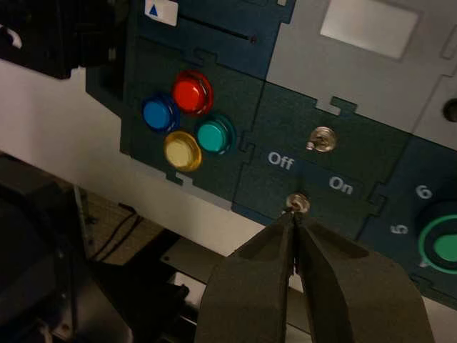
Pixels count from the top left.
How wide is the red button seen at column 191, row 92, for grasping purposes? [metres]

0.028

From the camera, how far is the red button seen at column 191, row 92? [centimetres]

21.0

